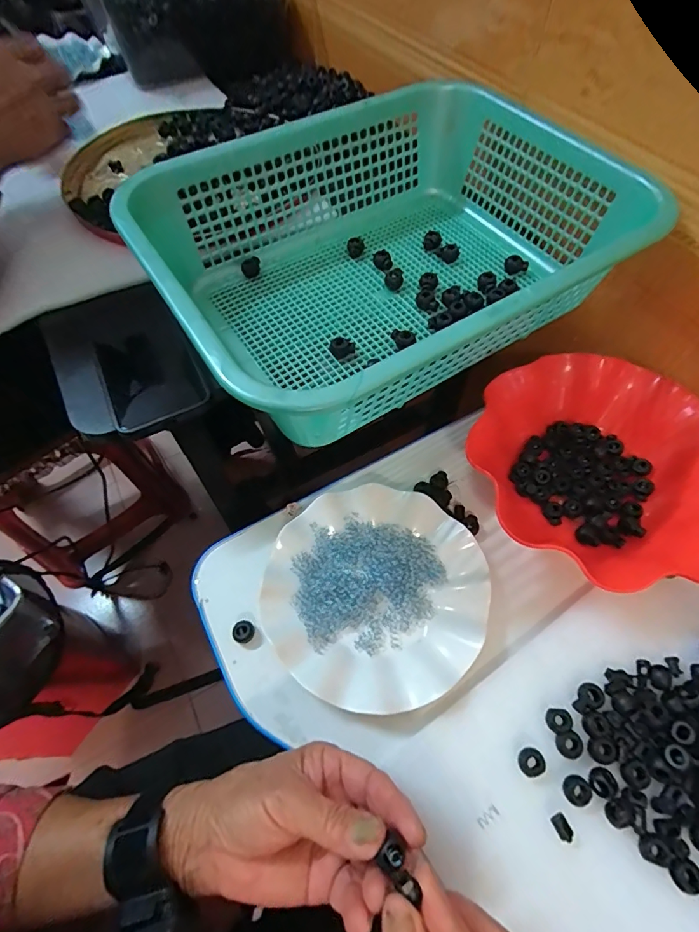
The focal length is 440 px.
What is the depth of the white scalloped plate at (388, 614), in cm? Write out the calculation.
Opposite edges: (259, 599), (491, 599)
True span ≈ 19.7 cm
Span in the image = 491 - 259 = 232 px
Depth = focal length × true span / span in the image = 440 × 19.7 / 232 = 37.4 cm
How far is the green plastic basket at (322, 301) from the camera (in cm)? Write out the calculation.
Opposite edges: (213, 377), (614, 157)
True span ≈ 39.9 cm
Span in the image = √((614 - 213)² + (377 - 157)²) = 457 px
Depth = focal length × true span / span in the image = 440 × 39.9 / 457 = 38.4 cm
